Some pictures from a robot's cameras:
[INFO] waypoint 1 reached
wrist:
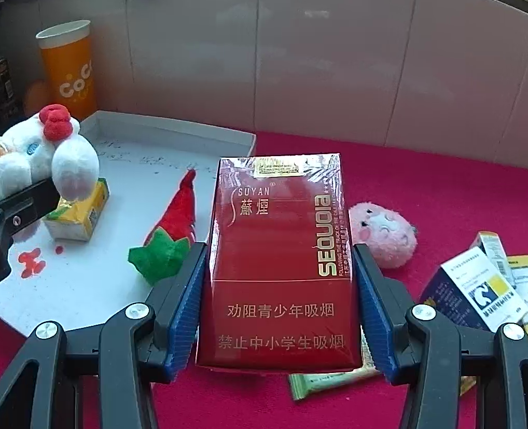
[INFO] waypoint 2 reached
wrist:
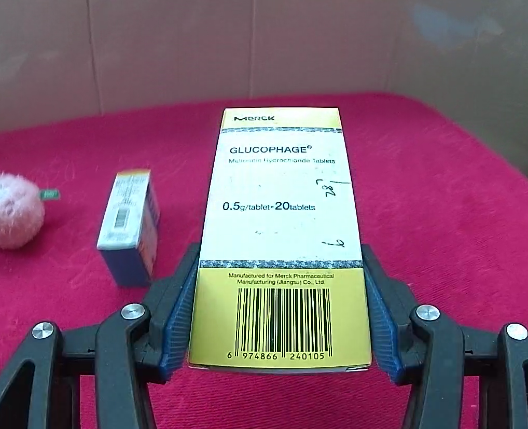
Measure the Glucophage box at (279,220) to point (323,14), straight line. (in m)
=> 0.343 m.
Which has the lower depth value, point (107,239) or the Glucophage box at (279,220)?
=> The Glucophage box at (279,220).
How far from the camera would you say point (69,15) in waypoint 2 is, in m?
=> 0.265 m.
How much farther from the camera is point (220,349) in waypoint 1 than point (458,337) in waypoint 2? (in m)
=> 0.027 m.
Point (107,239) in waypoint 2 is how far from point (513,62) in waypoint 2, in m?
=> 0.721 m.
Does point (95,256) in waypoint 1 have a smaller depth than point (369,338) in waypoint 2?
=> No.
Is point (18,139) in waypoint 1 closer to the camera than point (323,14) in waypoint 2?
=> Yes.
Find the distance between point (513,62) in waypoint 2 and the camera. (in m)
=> 0.443 m.
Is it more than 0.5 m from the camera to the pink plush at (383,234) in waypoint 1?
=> No.
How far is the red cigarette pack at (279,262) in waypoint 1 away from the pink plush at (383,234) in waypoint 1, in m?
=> 0.183 m.
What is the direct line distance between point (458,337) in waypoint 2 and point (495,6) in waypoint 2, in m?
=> 0.598 m.
